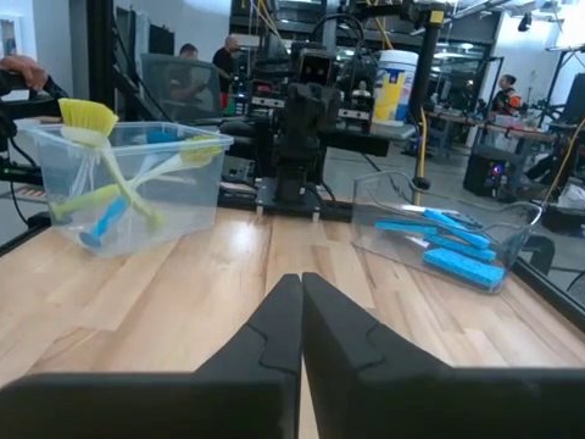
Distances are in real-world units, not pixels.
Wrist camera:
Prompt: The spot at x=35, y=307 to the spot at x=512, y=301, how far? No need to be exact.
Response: 23 inches

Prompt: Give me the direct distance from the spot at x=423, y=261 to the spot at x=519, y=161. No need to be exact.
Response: 190 inches

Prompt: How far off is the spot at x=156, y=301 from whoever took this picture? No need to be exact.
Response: 17 inches

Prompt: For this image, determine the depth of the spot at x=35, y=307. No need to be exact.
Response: 15 inches

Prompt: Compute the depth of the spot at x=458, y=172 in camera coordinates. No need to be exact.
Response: 234 inches

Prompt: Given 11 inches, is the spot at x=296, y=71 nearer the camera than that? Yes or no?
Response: no

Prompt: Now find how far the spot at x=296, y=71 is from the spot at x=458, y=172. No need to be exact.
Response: 231 inches

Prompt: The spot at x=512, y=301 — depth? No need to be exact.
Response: 22 inches

